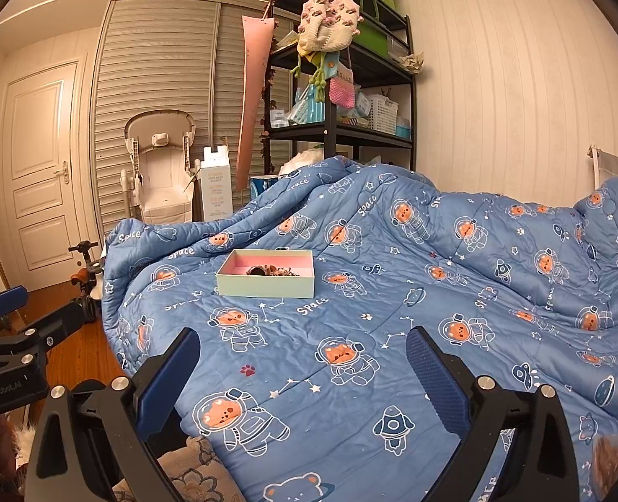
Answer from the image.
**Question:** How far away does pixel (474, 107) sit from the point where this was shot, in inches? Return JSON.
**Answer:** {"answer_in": 42.5}

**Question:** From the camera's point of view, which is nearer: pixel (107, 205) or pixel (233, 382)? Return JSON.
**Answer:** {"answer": "pixel (233, 382)"}

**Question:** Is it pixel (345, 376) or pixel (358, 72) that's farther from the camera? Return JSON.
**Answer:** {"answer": "pixel (358, 72)"}

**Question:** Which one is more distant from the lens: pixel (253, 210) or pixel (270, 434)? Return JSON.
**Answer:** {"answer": "pixel (253, 210)"}

